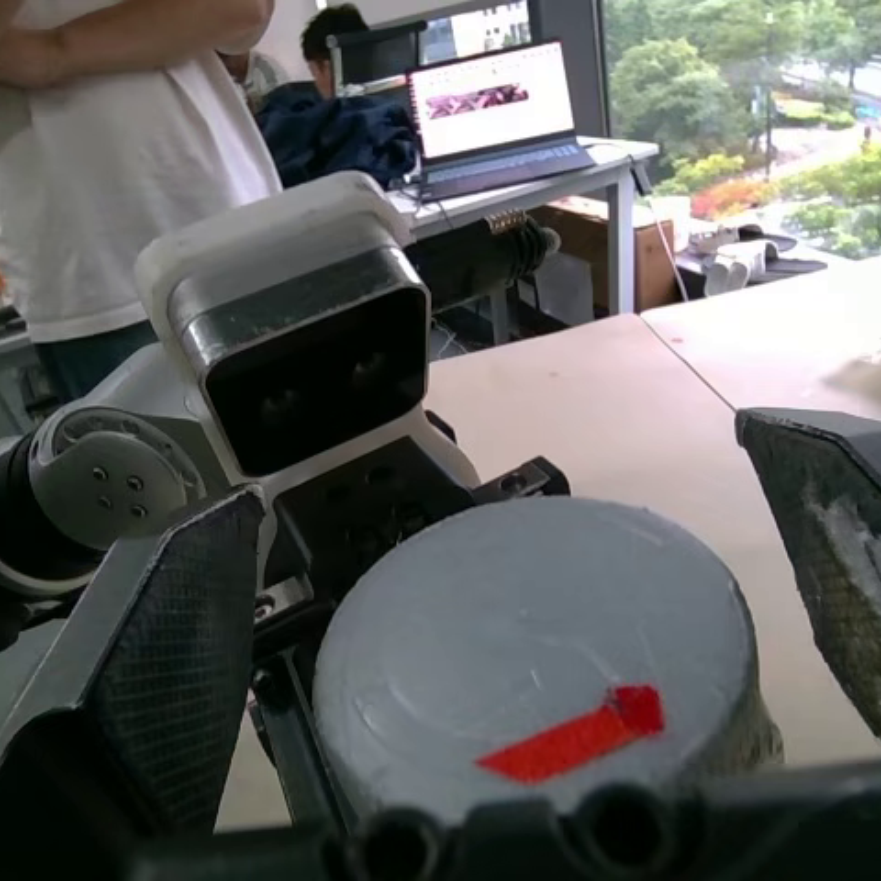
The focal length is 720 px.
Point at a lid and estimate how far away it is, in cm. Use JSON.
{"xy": [529, 641], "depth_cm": 7.7}
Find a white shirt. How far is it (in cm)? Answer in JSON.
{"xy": [98, 129], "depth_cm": 86.4}
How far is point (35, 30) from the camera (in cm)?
80.0
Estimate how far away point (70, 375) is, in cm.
92.4
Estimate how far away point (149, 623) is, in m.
0.07
